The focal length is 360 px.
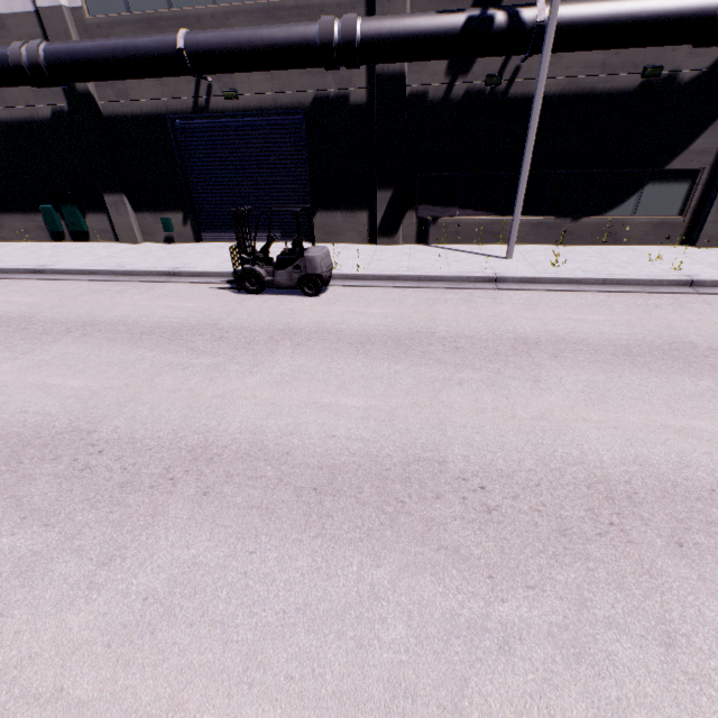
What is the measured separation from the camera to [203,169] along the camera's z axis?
547 inches

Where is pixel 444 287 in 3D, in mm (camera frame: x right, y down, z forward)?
(2428, -2015, 10156)

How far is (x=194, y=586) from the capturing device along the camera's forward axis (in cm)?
332

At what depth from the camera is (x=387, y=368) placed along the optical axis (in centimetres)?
654

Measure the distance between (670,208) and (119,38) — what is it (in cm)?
1852

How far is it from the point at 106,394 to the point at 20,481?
186 cm

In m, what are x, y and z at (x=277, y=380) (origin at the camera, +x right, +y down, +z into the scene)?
(-1.42, 0.38, 6.28)

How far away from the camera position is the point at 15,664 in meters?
2.84

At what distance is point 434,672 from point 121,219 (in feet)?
58.7

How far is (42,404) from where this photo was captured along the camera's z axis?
19.2 ft

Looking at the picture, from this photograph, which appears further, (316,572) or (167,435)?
(167,435)

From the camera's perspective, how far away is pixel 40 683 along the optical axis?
2.73 metres

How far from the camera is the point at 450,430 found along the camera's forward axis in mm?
5066

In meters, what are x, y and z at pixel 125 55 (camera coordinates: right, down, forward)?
(-7.10, -9.21, 10.90)

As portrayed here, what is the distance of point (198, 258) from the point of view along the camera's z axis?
12836 millimetres

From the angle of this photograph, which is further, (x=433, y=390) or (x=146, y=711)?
(x=433, y=390)

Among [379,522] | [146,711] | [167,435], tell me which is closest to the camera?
[146,711]

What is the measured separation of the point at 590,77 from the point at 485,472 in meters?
12.9

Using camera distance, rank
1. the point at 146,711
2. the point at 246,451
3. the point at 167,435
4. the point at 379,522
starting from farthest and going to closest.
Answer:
1. the point at 167,435
2. the point at 246,451
3. the point at 379,522
4. the point at 146,711

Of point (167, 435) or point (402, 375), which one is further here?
point (402, 375)

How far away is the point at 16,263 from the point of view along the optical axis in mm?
12961

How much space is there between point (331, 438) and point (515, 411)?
110 inches

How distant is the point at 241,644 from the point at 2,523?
3.18m
